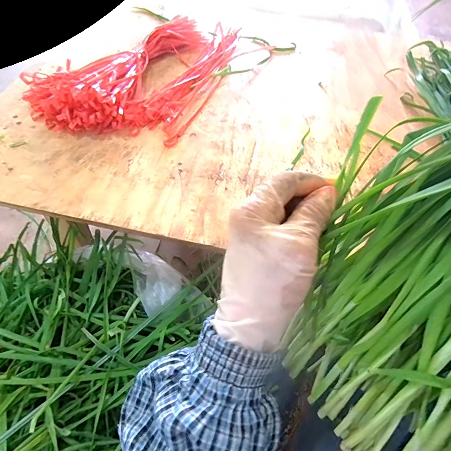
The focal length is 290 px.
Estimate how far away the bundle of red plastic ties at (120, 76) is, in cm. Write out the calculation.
Edge pixels: (30, 114), (237, 37)
Physical size ~ 36.8 cm
Apparent size = sqrt((237 - 30)**2 + (114 - 37)**2) = 221 px
Depth = focal length * physical size / apparent size = 290 * 36.8 / 221 = 48.3 cm
